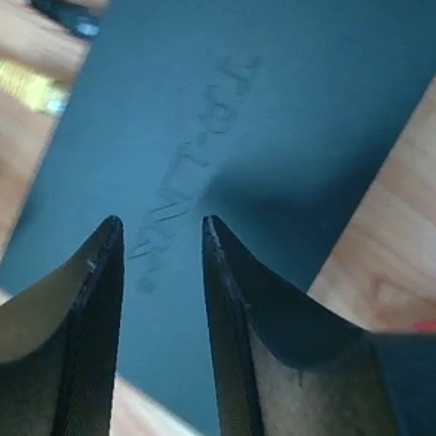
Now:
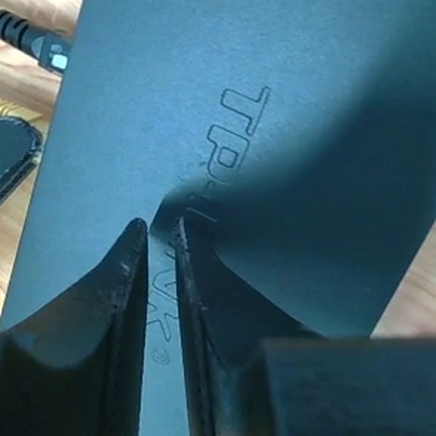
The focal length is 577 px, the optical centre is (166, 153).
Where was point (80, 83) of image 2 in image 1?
[121, 37]
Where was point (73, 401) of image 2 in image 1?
on the gripper
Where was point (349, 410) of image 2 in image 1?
on the gripper
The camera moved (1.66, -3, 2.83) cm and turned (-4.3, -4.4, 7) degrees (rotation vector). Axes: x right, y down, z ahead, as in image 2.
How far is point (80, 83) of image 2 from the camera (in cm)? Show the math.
Match in image 1: (121, 37)
Lens distortion: small
Corrected for the turn = (121, 37) rotated by (4.3, 4.4, -7) degrees = (148, -4)
Disparity in y = -4 - 83 = -87 px
Pixels from centre = -4 - 153 = -157 px
Depth = (focal length * move down - pixels from centre * move ahead) / disparity = (577 * (-3) - (-157) * 2.83) / (-87) = (-1731 - (-444.31)) / (-87) = -1286.69 / (-87) = 14.8 cm
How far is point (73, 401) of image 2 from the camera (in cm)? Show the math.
Match in image 1: it moves with the camera, so can't triangulate
Estimated depth ~ 4.7 cm
